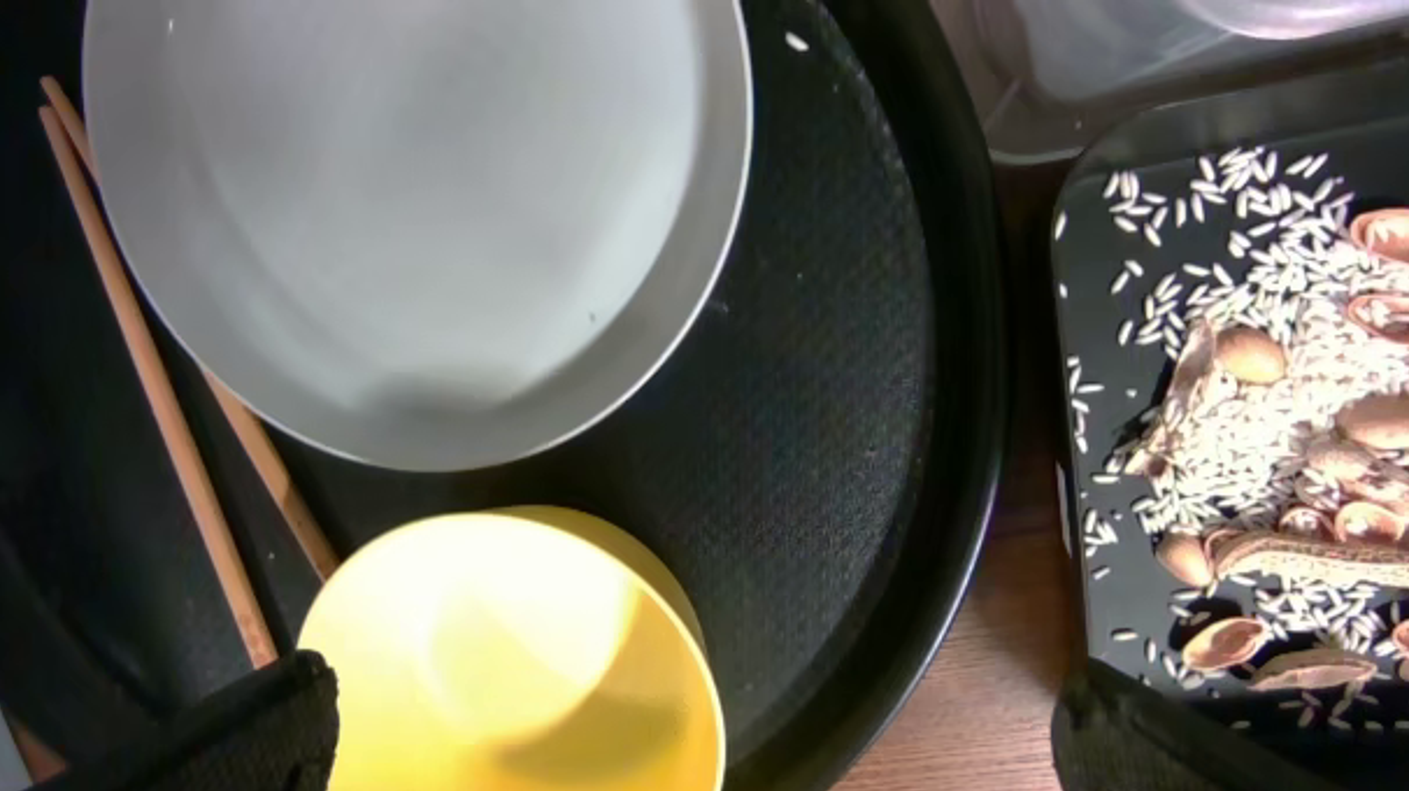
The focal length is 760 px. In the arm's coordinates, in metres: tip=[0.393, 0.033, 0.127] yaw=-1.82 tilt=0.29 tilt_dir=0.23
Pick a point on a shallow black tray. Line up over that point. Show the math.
Shallow black tray: at (794, 464)
Where the gripper would land: (753, 461)
Offset right in the picture ≈ 0.011 m
Offset up in the picture ≈ 0.000 m
Picture right, in the arm's axes = (cos(yaw), sin(yaw)) = (cos(-1.82), sin(-1.82)) = (-0.247, -0.969)
Picture up, in the arm's axes = (-sin(yaw), cos(yaw)) = (0.969, -0.247)
Move = offset right × picture right + offset up × picture up = 0.011 × (-0.247, -0.969) + 0.000 × (0.969, -0.247) = (-0.003, -0.011) m
Goal = tip + move = (0.393, 0.033) + (-0.003, -0.011) = (0.390, 0.022) m
Length of the move = √((-0.003)² + (-0.011)²) = 0.011 m
Lined up already (within 0.02 m)? 0.011 < 0.02, so yes
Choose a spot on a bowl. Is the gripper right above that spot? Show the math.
Bowl: at (503, 636)
Where the gripper would land: (753, 461)
Offset right in the picture ≈ -0.079 m
Offset up in the picture ≈ -0.059 m
Picture right, in the arm's axes = (cos(yaw), sin(yaw)) = (cos(-1.82), sin(-1.82)) = (-0.247, -0.969)
Picture up, in the arm's axes = (-sin(yaw), cos(yaw)) = (0.969, -0.247)
Move = offset right × picture right + offset up × picture up = -0.079 × (-0.247, -0.969) + (-0.059) × (0.969, -0.247) = (-0.038, 0.091) m
Goal = tip + move = (0.393, 0.033) + (-0.038, 0.091) = (0.355, 0.124) m
Length of the move = √((-0.038)² + 0.091²) = 0.099 m
Lined up (within 0.02 m)? 0.099 ≥ 0.02, so no
